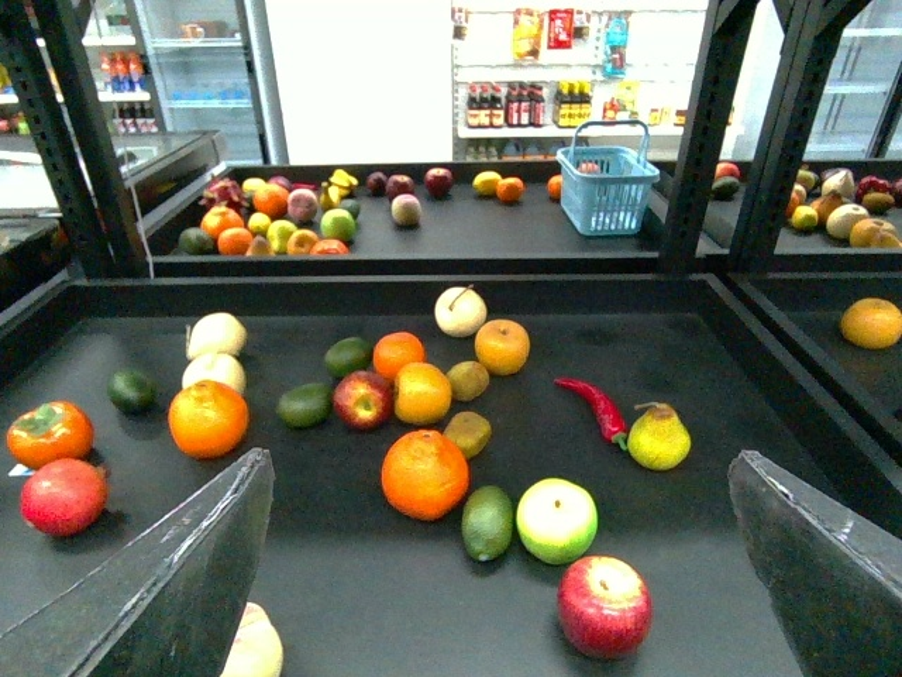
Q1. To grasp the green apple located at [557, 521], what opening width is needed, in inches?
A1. I'd estimate 3.3 in.

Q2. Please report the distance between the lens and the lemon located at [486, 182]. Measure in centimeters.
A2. Somewhere near 181.2 cm.

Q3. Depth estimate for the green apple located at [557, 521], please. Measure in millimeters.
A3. It's about 560 mm away.

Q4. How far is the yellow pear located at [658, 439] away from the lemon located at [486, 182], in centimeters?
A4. They're about 131.0 cm apart.

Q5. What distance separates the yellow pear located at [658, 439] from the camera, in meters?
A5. Approximately 0.677 m.

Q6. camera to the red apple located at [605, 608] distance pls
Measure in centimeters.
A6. Close to 47.1 cm.

